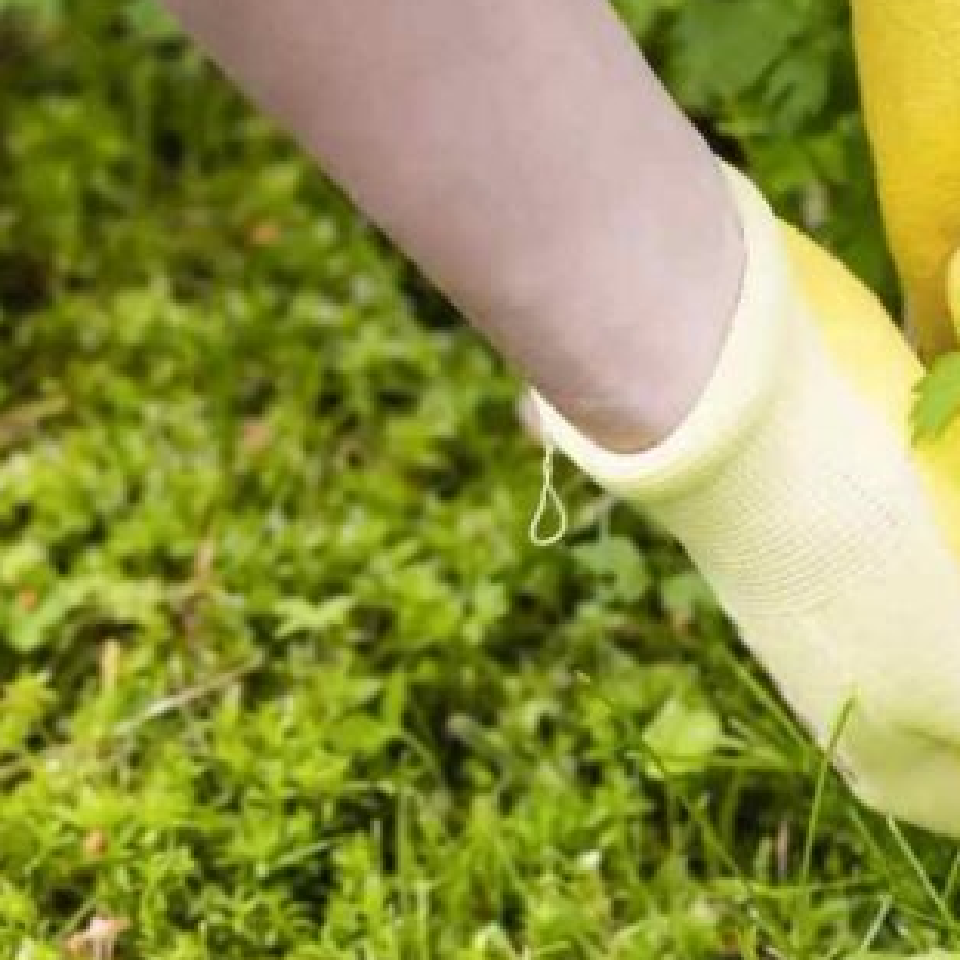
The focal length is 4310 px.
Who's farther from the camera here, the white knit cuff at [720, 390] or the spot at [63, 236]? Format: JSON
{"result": "spot at [63, 236]"}
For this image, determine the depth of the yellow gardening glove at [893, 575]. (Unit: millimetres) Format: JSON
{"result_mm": 979}
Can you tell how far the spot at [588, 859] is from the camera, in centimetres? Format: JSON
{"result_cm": 107}
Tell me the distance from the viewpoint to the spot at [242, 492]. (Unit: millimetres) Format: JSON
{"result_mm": 1188}
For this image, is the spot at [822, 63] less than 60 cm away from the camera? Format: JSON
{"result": false}
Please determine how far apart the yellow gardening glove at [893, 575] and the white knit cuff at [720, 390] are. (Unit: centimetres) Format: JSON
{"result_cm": 6}
